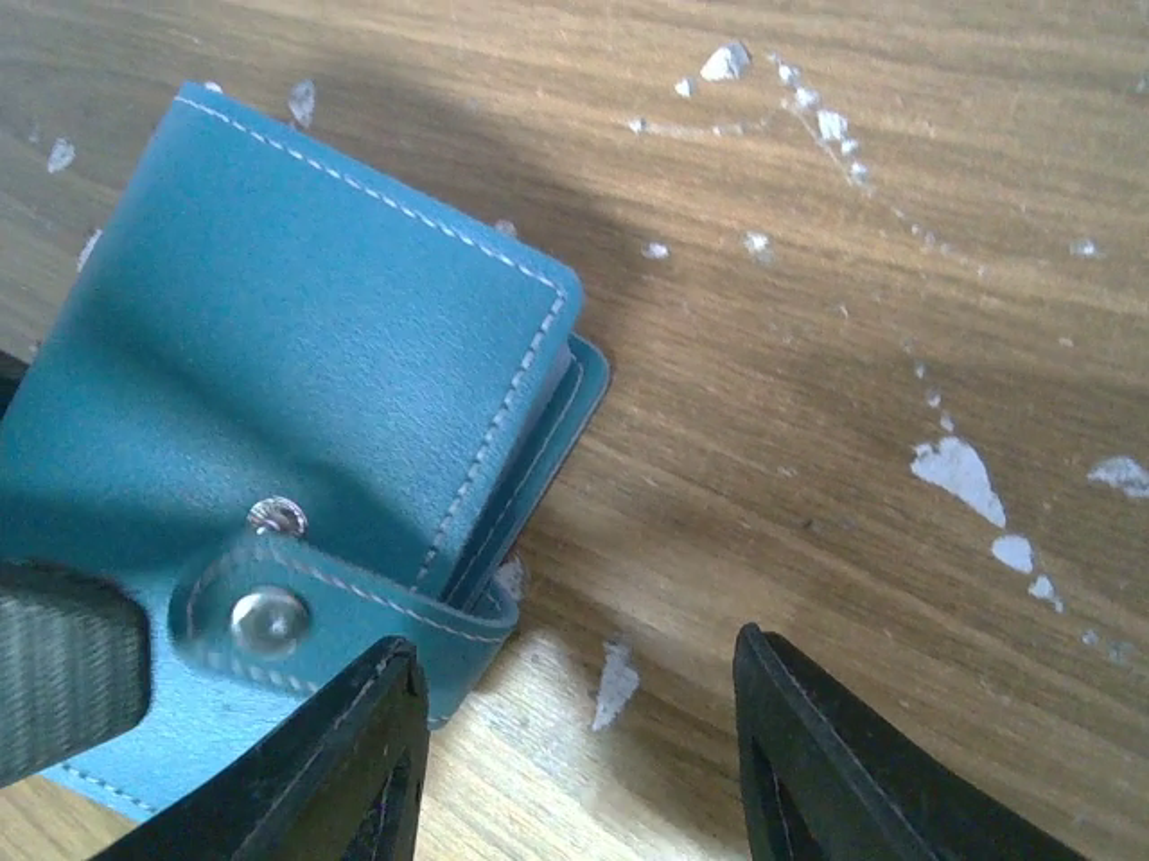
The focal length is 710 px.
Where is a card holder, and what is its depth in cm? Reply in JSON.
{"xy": [289, 327], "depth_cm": 9.1}
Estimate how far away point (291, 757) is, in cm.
6.2
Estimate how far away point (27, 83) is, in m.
0.168
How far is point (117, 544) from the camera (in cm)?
9.0
